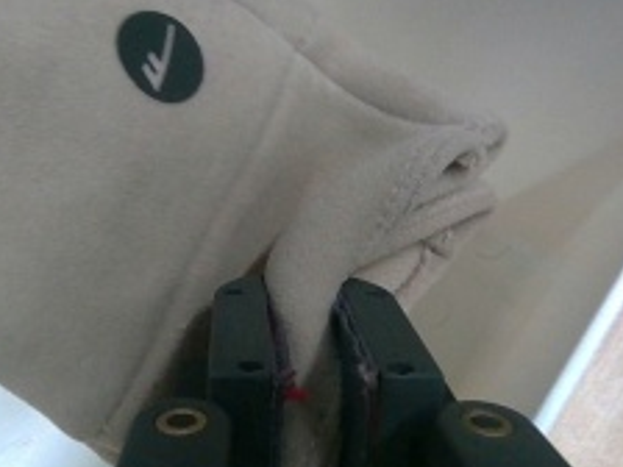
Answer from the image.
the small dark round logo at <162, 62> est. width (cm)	2
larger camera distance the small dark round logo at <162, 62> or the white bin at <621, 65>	white bin
